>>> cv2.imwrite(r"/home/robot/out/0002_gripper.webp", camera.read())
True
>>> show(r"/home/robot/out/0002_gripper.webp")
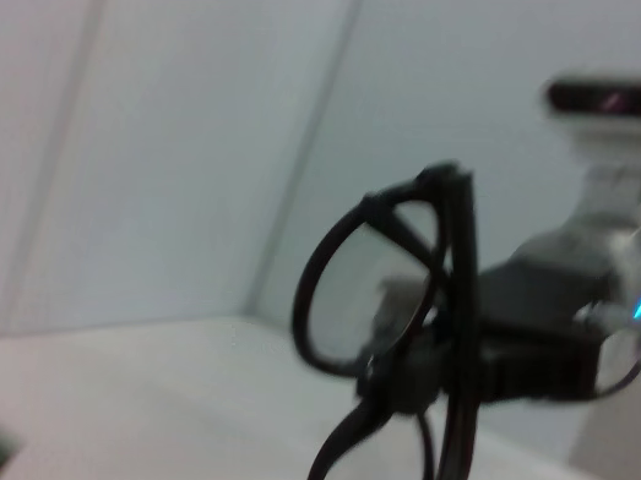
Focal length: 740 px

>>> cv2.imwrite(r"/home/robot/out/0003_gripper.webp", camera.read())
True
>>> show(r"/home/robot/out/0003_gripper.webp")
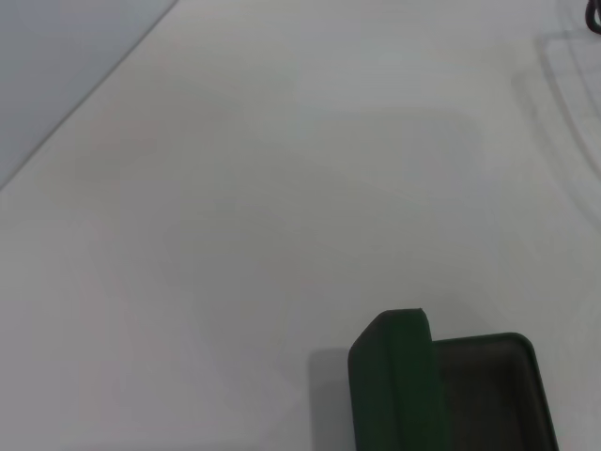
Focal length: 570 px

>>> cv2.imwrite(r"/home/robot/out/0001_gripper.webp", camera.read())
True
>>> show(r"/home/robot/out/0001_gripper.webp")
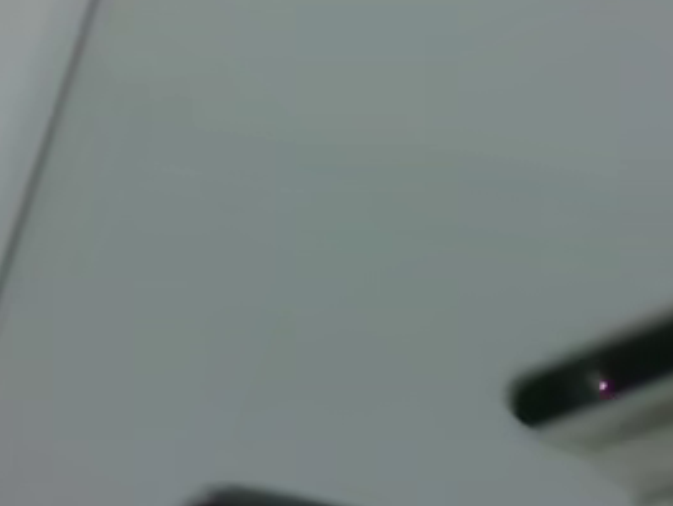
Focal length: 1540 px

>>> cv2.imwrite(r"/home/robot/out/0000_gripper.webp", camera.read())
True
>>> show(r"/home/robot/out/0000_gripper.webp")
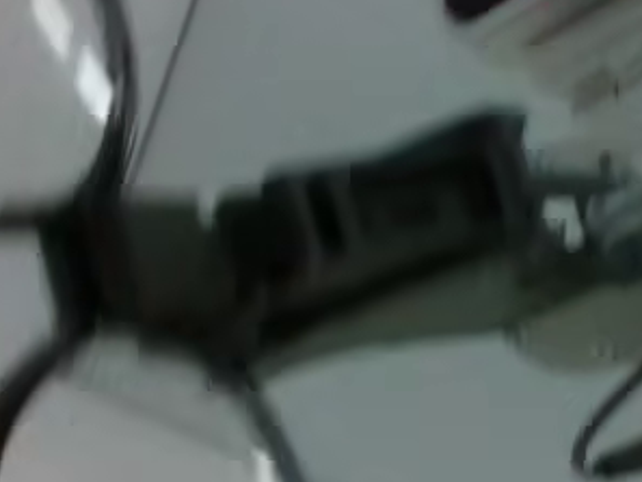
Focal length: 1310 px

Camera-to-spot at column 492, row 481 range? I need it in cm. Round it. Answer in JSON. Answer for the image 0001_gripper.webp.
{"result_cm": 77}

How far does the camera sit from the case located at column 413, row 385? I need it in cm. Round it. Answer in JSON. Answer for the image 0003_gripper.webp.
{"result_cm": 19}

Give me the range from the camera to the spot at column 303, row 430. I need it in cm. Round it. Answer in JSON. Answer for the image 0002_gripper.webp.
{"result_cm": 63}

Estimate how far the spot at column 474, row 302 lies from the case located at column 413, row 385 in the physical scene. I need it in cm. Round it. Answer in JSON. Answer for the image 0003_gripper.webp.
{"result_cm": 10}

